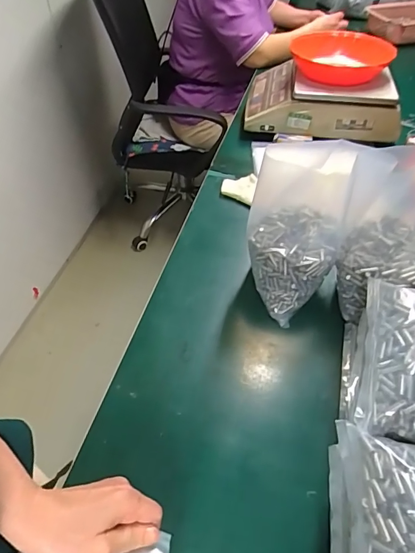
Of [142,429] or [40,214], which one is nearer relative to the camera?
[142,429]

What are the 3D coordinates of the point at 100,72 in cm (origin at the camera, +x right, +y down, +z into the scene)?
(-32.3, -61.9, 122.3)

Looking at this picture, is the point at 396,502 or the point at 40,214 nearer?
the point at 396,502

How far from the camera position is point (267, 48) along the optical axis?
1091 mm

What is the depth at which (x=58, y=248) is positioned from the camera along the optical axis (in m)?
1.87

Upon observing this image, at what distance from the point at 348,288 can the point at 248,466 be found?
25.7 cm

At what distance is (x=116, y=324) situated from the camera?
146.1 centimetres

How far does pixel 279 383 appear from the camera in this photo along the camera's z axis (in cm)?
50.3

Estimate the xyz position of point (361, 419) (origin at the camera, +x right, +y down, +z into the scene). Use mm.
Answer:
(138, 128, 362)

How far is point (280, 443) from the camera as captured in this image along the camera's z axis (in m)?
0.45

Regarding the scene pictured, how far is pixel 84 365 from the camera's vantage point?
1.37 meters

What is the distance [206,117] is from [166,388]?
1032mm

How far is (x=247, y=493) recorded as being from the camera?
1.366 feet

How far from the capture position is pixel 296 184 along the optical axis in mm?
520

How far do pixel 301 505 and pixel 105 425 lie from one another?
0.740 feet

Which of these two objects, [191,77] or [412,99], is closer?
[412,99]

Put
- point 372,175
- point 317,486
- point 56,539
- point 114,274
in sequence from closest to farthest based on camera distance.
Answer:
point 56,539, point 317,486, point 372,175, point 114,274

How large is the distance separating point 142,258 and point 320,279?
4.155 feet

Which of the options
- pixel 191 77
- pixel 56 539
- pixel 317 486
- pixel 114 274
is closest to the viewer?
pixel 56 539

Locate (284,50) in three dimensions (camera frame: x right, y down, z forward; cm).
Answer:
(20.0, -58.4, 104.1)

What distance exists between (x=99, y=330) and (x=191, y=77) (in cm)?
91.9

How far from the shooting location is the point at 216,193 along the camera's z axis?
0.75m

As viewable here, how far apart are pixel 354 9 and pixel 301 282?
53.50 inches
